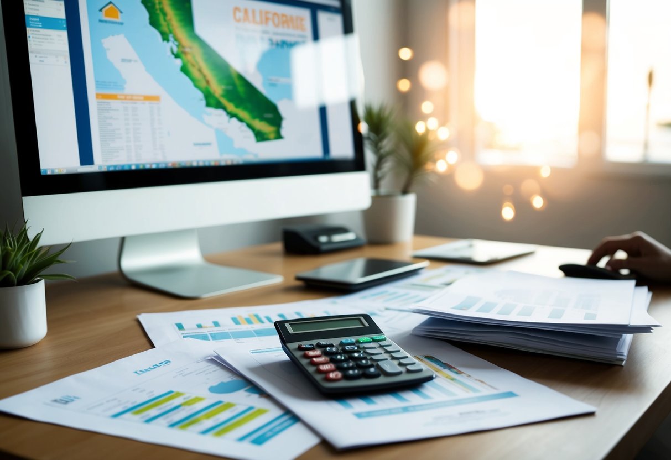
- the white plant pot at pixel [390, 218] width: 101mm
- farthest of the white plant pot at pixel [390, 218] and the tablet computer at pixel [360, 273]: the white plant pot
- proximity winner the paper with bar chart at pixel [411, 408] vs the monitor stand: the paper with bar chart
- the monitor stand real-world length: 207mm
